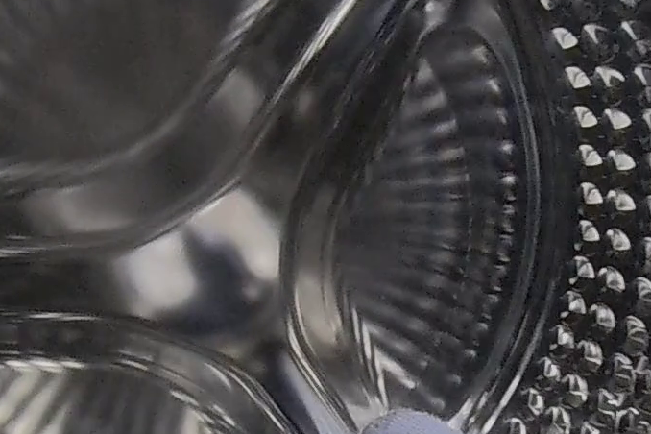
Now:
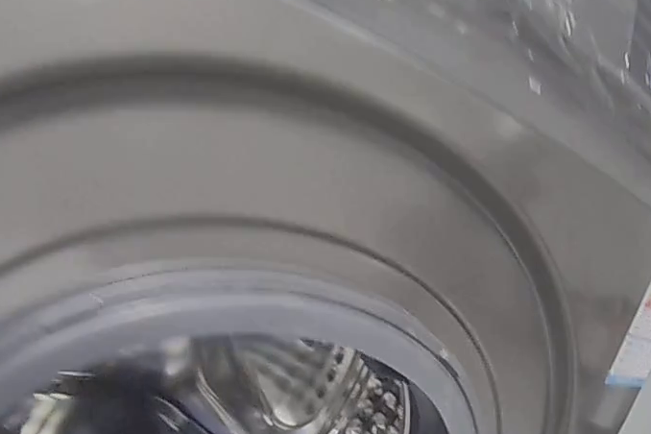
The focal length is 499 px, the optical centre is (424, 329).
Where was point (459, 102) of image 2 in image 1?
out of view
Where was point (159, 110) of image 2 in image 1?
out of view
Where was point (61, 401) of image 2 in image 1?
[59, 379]
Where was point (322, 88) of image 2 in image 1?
out of view
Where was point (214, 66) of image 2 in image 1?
out of view
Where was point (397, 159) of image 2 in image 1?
out of view
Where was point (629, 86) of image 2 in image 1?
out of view
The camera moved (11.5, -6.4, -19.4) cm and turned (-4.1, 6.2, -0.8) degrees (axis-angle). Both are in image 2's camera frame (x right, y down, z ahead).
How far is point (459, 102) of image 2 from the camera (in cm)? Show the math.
Match in image 1: out of view, so can't triangulate
Depth by eye ≈ 17.8 cm
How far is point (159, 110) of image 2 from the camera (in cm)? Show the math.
Match in image 1: out of view, so can't triangulate
Depth by eye ≈ 13.3 cm
